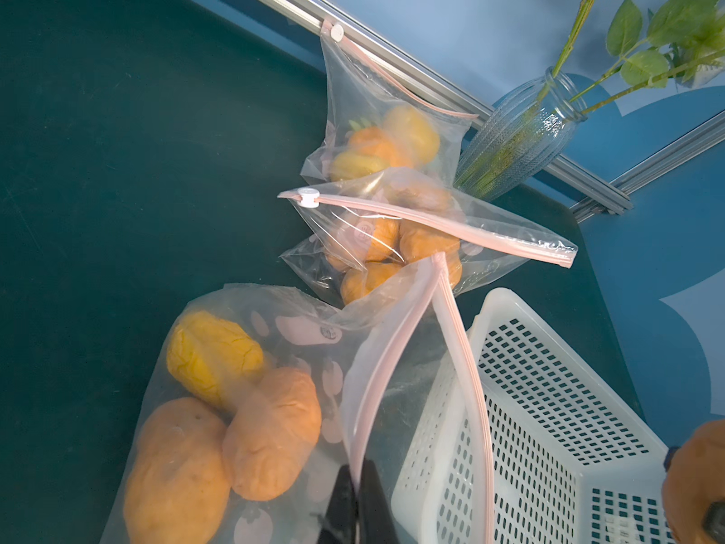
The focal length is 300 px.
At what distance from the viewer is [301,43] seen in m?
0.442

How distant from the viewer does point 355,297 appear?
0.290 meters

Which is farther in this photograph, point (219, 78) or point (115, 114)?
point (219, 78)

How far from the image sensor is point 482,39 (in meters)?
0.460

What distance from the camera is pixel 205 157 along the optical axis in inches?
12.45

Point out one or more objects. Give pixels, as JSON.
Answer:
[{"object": "open zipper bag", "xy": [298, 325]}]

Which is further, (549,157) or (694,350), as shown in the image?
(694,350)

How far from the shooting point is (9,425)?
18.2cm

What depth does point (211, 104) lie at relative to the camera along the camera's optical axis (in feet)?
1.128

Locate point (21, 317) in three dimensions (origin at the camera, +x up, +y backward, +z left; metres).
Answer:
(-0.029, -0.203, 0.236)

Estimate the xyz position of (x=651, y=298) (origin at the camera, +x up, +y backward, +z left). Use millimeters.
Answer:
(-49, -588, -554)

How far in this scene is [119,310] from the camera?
232 millimetres

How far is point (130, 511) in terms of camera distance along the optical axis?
0.160m

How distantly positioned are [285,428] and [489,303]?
0.757 feet

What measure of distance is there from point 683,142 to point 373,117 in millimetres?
639

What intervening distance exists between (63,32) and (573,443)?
28.52 inches

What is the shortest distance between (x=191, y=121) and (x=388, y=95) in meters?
0.226

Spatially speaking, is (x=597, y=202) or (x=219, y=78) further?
(x=597, y=202)
